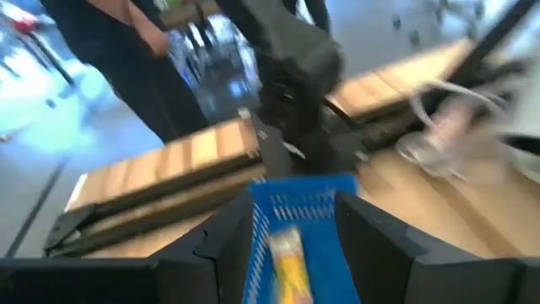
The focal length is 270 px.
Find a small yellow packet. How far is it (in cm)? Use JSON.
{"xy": [285, 241], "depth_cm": 27.8}
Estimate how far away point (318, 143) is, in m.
0.332
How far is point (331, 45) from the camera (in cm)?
26.8
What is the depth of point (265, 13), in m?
0.251
